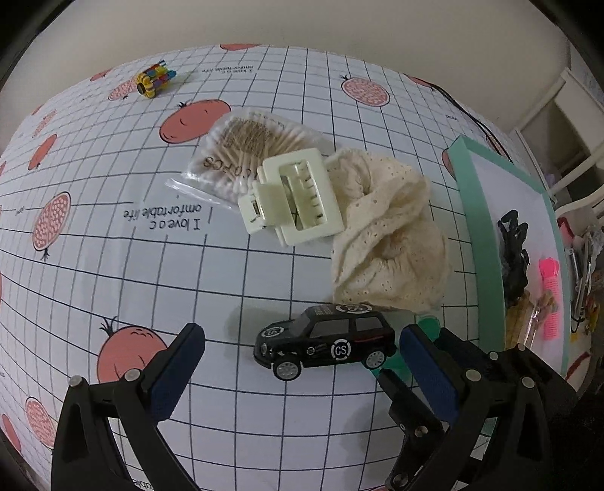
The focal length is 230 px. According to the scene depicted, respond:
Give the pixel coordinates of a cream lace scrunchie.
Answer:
[389, 238]

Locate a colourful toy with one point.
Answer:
[155,79]

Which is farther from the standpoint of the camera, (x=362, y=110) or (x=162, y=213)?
(x=362, y=110)

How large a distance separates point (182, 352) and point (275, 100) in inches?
8.88

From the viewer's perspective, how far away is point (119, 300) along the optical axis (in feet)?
0.395

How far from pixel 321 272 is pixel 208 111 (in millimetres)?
184

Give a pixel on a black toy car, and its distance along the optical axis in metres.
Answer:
(325, 342), 0.100 metres

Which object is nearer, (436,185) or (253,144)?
(253,144)

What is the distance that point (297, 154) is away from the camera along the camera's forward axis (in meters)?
0.118

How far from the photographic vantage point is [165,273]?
131 millimetres

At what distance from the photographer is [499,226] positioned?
0.169 meters

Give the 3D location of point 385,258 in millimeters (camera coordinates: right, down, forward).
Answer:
(51, -1, 136)

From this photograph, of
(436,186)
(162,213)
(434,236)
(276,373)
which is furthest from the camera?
(436,186)

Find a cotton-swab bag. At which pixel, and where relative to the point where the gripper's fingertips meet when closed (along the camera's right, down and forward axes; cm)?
[245, 151], offset (-3.4, -10.1, -0.2)

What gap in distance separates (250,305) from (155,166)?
0.454 feet

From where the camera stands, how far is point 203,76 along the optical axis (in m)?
0.196

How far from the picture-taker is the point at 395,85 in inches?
9.46

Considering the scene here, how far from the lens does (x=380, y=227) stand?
0.118 m

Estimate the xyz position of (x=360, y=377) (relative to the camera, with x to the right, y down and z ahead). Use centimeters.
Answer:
(3.7, 7.4, 13.0)

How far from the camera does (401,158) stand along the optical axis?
7.46 inches

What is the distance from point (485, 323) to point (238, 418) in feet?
0.652
